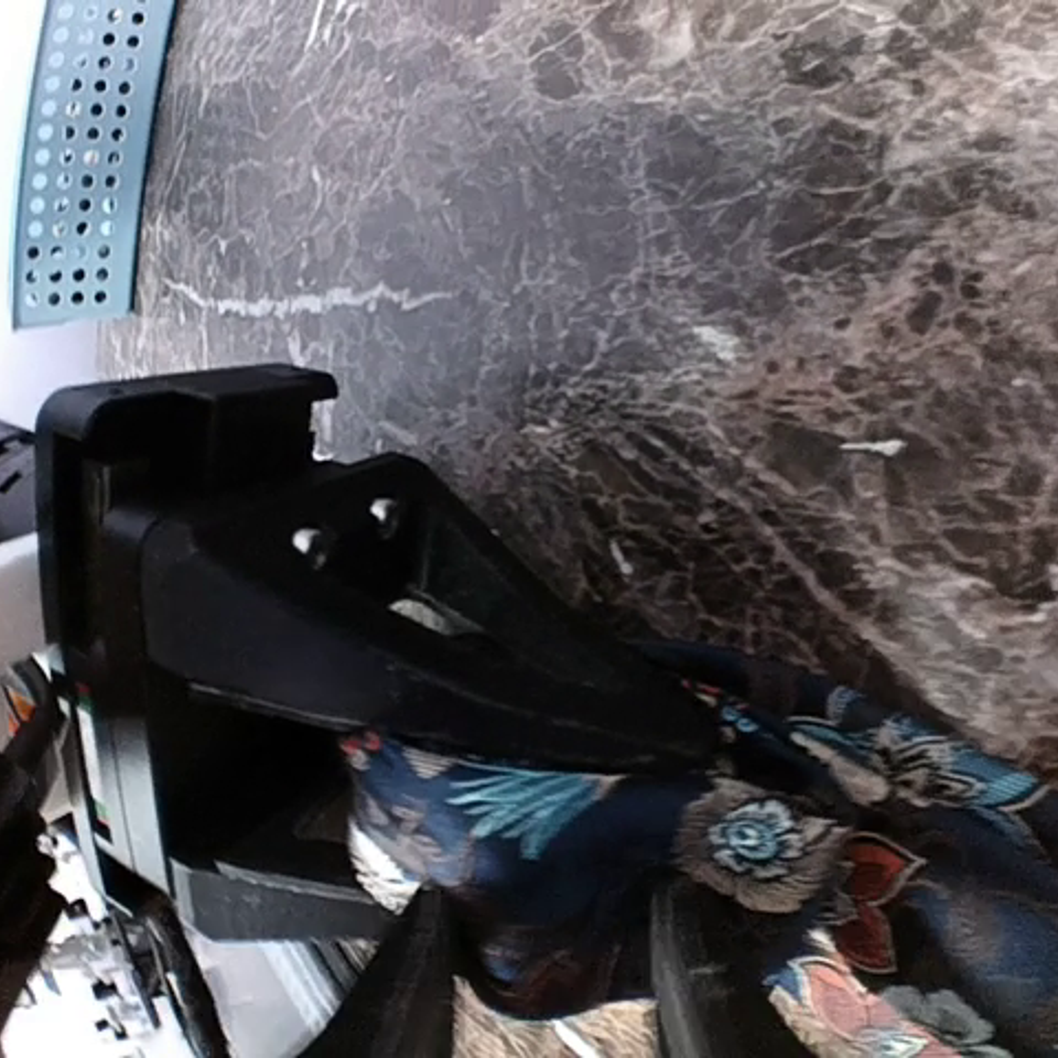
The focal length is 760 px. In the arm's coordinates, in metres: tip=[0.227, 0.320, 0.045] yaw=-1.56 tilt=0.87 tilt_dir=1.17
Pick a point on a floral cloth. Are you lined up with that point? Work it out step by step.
Floral cloth: at (948, 904)
Where the gripper would land, going straight down: (555, 913)
Offset right in the image ≈ 0.045 m
Offset up in the image ≈ 0.009 m
Image right, in the arm's axes = (cos(yaw), sin(yaw)) = (cos(-1.56), sin(-1.56)) = (0.011, -1.000)
Image up, in the arm's axes = (-sin(yaw), cos(yaw)) = (1.000, 0.011)
Move = offset right × image right + offset up × image up = 0.045 × (0.011, -1.000) + 0.009 × (1.000, 0.011) = (0.009, -0.045) m
Target = tip + move = (0.227, 0.320) + (0.009, -0.045) = (0.236, 0.275) m
Distance to move = √(0.009² + (-0.045)²) = 0.046 m
Lined up (within 0.02 m)? 0.046 ≥ 0.02, so no
